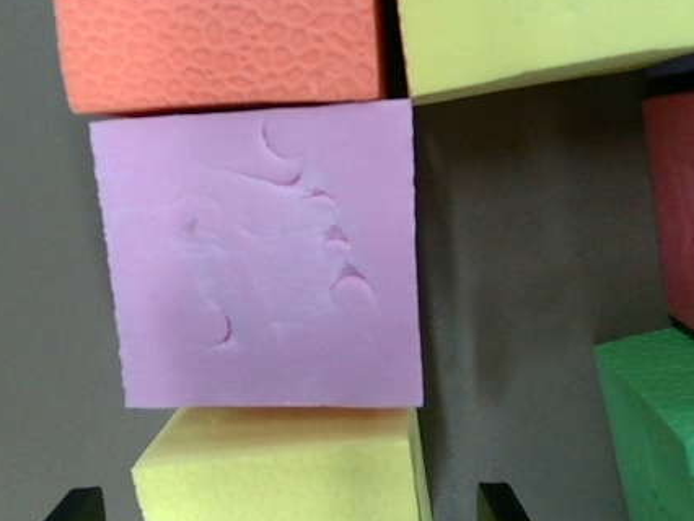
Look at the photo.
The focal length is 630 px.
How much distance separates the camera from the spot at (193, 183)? Approximately 120 millimetres.
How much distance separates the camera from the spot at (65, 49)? Approximately 115 millimetres.
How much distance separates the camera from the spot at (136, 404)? Approximately 130 millimetres.
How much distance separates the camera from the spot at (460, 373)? Approximately 185 millimetres.
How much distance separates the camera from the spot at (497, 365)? Approximately 184 millimetres.
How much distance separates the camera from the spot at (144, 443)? Approximately 199 millimetres.
